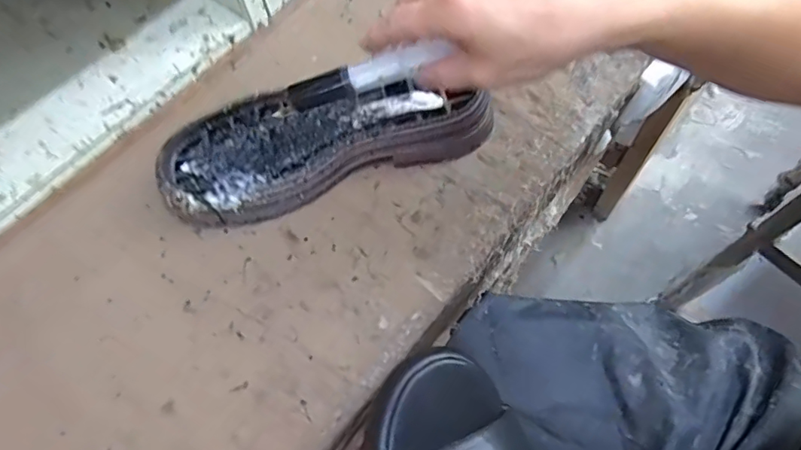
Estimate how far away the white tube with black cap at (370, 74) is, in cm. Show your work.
Edges: (287, 98), (453, 47)
Physical size ≈ 11.6 cm
Apparent size = √((453 − 287)² + (98 − 47)²) = 174 px
Focal length ≈ 520 px
Depth = focal length × physical size ÷ apparent size = 520 × 11.6 ÷ 174 = 34.7 cm
